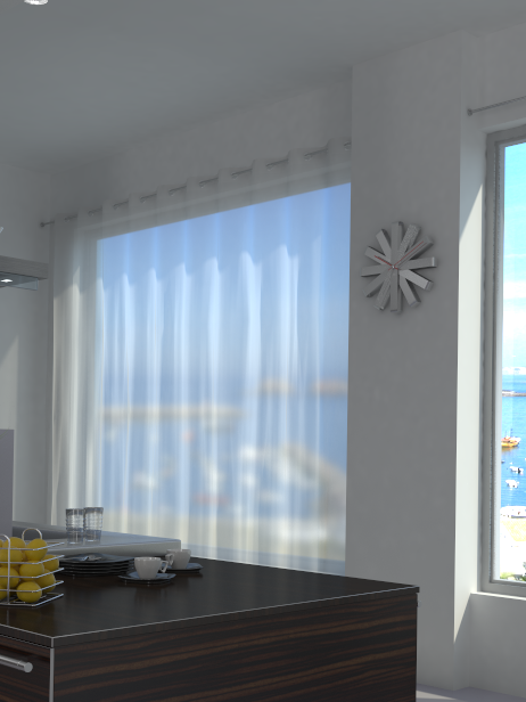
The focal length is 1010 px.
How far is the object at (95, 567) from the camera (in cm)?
317.1
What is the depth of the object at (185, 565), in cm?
325.4
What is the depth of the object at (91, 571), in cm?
317.1
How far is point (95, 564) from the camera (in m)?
3.16
